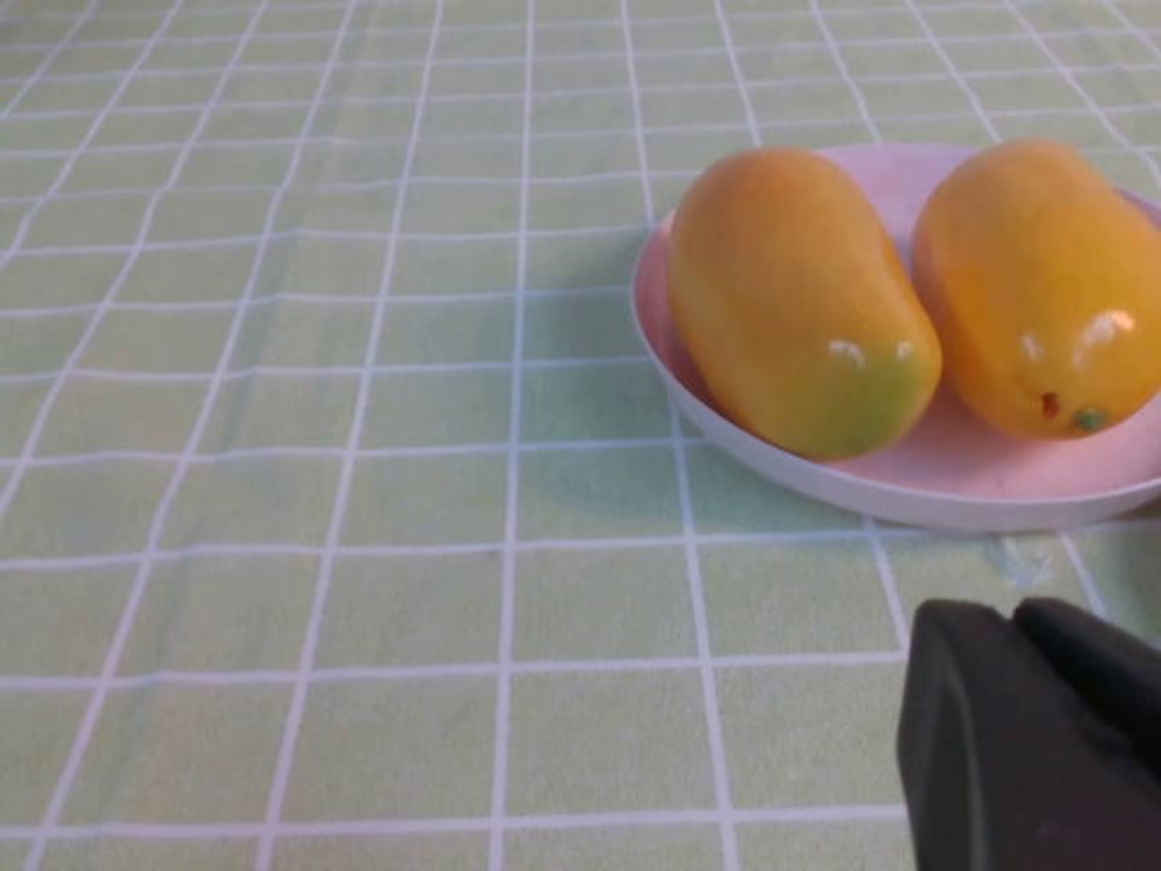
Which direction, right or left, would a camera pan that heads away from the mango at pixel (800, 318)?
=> left
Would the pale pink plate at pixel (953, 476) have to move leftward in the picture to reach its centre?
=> yes
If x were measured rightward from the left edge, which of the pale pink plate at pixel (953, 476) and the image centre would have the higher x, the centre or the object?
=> the object
